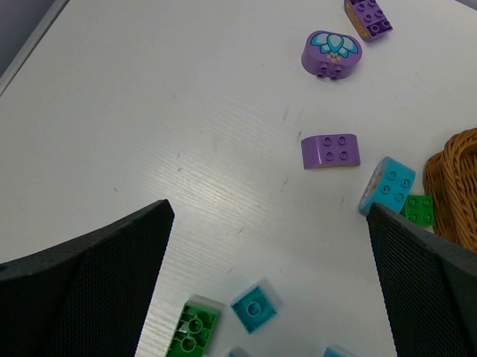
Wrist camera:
> If x-coordinates increased from the right edge toward the left edge, would the green lego at x=197, y=320 have a higher x-coordinate than the purple brick at x=323, y=150?
Yes
> If the purple brick at x=323, y=150 slides right in the image, does the sideways gap between it and the green lego at x=197, y=320 get smaller?
No
> If detections are sorted by top-left-origin y in descending order, which comes first, the green lego at x=197, y=320 or the purple brick at x=323, y=150?
The green lego
